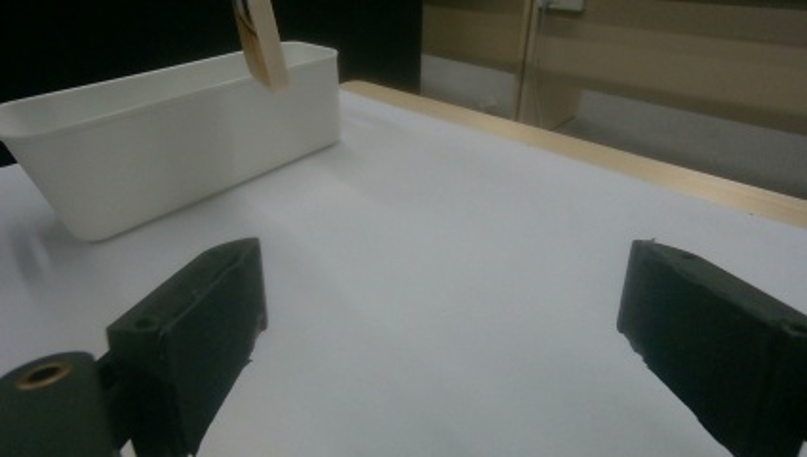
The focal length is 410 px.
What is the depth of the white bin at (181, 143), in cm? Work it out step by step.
Actual size ~ 26.9 cm
Edges: (34, 182), (335, 49)
Size in the image = sqrt((335 - 34)**2 + (182 - 49)**2) = 329 px
Distance from the camera = focal length * actual size / size in the image = 410 * 26.9 / 329 = 33.5 cm
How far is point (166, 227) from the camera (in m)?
0.34
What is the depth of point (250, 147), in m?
0.38
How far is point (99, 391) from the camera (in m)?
0.05
